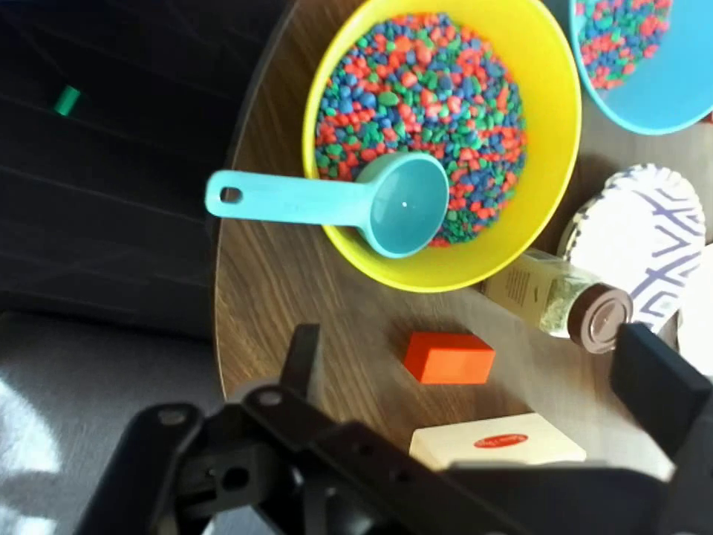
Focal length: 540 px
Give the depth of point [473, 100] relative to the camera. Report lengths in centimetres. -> 32.6 centimeters
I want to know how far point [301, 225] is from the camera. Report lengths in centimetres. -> 35.1 centimeters
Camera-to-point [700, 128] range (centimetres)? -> 46.2 centimeters
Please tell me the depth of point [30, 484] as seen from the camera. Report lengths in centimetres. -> 97.3 centimeters
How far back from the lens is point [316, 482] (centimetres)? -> 9.4 centimeters
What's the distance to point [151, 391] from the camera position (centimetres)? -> 109.8 centimeters
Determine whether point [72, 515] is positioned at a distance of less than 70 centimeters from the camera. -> no
